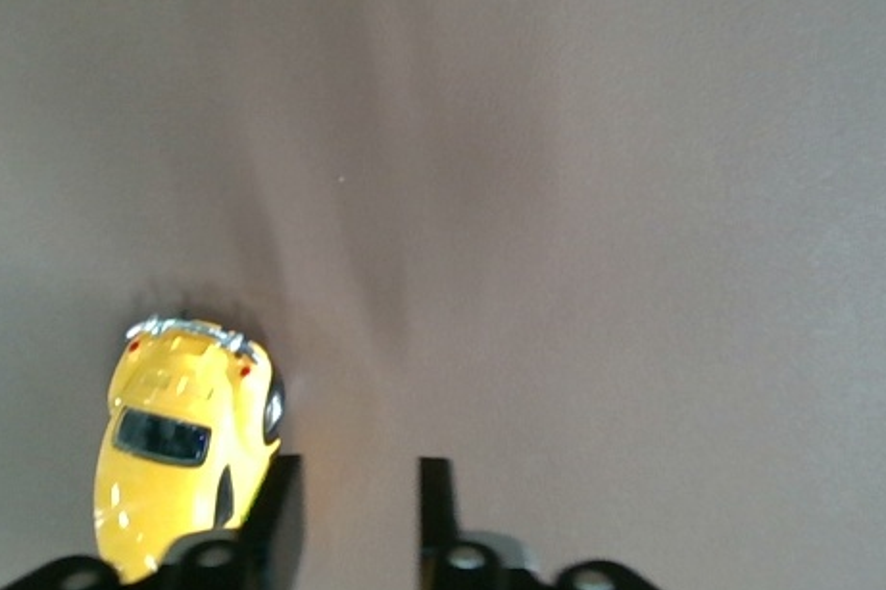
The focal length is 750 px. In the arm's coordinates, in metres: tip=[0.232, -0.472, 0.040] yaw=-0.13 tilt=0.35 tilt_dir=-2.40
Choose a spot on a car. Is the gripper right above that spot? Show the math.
Car: at (196, 389)
Where the gripper would land: (408, 390)
Offset right in the image ~ -0.052 m
Offset up in the image ~ 0.007 m
Image right, in the arm's axes = (cos(yaw), sin(yaw)) = (cos(-0.13), sin(-0.13)) = (0.992, -0.130)
Image up, in the arm's axes = (-sin(yaw), cos(yaw)) = (0.130, 0.992)
Move = offset right * image right + offset up * image up = -0.052 * (0.992, -0.130) + 0.007 * (0.130, 0.992) = (-0.051, 0.014) m
Goal = tip + move = (0.232, -0.472) + (-0.051, 0.014) = (0.181, -0.458) m
Length of the move = sqrt((-0.051)**2 + 0.014**2) = 0.053 m
Lined up (within 0.02 m)? 0.053 >= 0.02, so no
